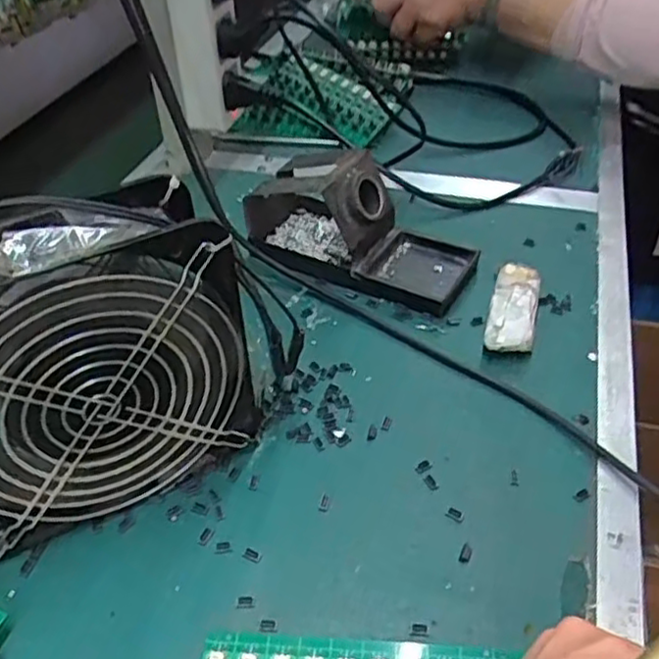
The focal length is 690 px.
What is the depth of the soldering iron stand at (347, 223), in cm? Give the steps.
Edges: (281, 172), (443, 316)
True size ≈ 15.3 cm
Apparent size = √((443 - 281)² + (316 - 172)²) = 217 px
Depth = focal length · true size / apparent size = 690 · 15.3 / 217 = 48.6 cm
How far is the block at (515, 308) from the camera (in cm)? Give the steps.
Edges: (521, 264), (505, 352)
True size ≈ 5.9 cm
Apparent size = √((521 - 505)² + (352 - 264)²) = 89 px
Depth = focal length · true size / apparent size = 690 · 5.9 / 89 = 45.7 cm
